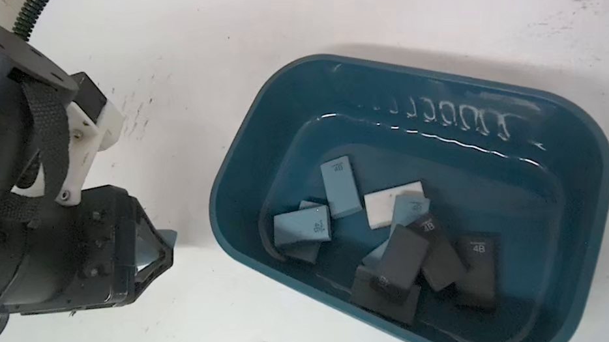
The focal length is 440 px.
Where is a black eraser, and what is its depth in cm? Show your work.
Position in the image: (398, 266)
Opposite edges: (385, 292), (415, 232)
Size in pixels = √((415 − 385)² + (292 − 232)²) = 67 px
True size ≈ 4.2 cm
Depth = focal length × true size ÷ size in pixels = 440 × 4.2 ÷ 67 = 27.6 cm
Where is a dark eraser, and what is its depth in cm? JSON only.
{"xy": [442, 266], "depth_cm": 29.2}
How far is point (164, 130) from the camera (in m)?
0.47
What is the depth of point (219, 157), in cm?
43.0
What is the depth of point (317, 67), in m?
0.36
